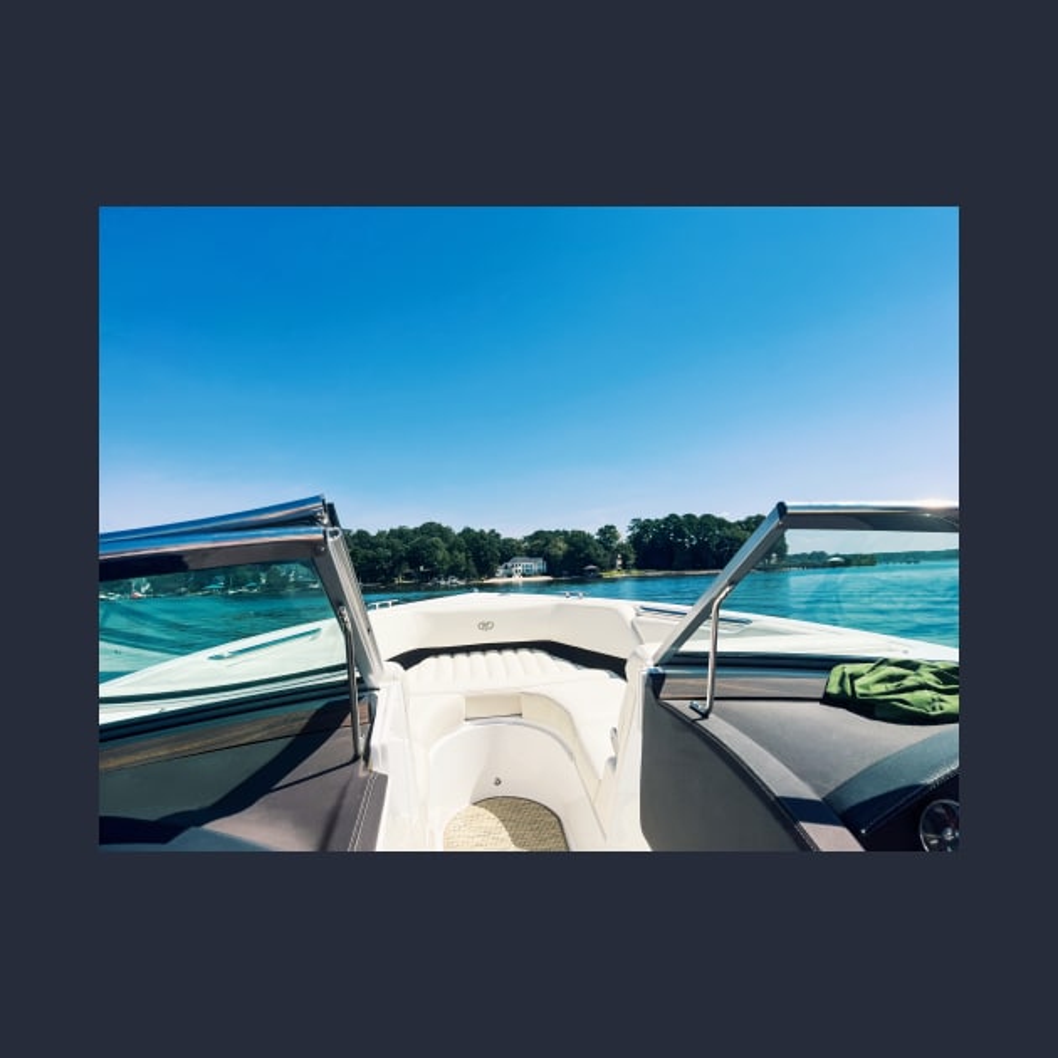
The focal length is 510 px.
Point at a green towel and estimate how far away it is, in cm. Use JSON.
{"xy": [897, 689], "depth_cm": 118.6}
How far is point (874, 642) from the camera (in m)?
1.45
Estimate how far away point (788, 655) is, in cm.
147.0
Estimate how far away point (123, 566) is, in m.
0.81
